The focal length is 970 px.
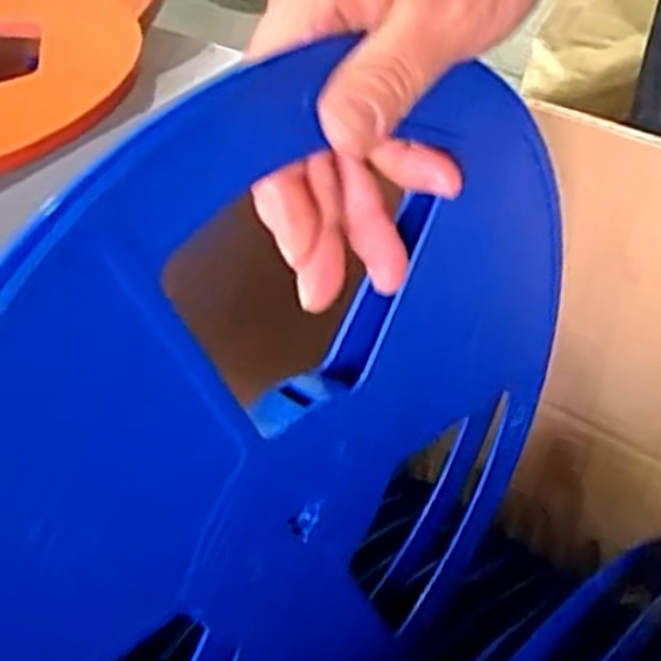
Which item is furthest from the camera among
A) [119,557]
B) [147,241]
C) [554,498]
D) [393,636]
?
[554,498]

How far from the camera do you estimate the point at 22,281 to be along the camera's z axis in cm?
21.3

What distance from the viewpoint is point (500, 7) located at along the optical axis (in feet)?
0.911

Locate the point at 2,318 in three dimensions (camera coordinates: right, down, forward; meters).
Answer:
(-0.072, -0.002, 0.212)

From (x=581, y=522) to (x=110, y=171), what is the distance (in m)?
0.460

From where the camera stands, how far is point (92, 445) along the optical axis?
9.83 inches

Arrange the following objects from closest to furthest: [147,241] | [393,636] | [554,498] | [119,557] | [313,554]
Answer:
[147,241] → [119,557] → [313,554] → [393,636] → [554,498]

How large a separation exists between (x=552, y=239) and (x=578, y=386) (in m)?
0.166

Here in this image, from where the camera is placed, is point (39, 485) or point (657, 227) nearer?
point (39, 485)

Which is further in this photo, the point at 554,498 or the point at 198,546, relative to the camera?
the point at 554,498

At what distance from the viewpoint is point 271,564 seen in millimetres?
344

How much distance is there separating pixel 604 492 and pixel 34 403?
1.399 ft

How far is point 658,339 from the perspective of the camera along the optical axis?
1.650 feet

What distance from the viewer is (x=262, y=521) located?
1.075 feet

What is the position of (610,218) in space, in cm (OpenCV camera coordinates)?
(13.9, -5.5, 48.8)

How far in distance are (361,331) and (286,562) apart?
88 mm

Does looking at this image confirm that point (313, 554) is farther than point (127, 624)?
Yes

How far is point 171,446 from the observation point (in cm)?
27.5

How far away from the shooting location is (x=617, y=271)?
499 mm

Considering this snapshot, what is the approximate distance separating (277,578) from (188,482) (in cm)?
8.1

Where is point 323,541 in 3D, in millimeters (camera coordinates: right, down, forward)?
(-3, 80, 365)

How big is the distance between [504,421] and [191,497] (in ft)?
0.664

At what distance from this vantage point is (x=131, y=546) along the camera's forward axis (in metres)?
0.279
